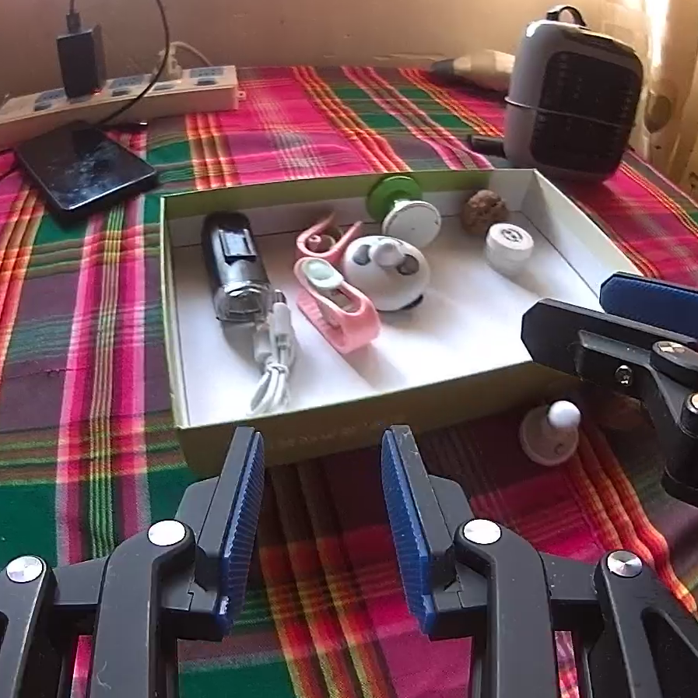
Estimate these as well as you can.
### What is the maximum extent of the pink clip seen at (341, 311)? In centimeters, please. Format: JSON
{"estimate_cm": 5.0}

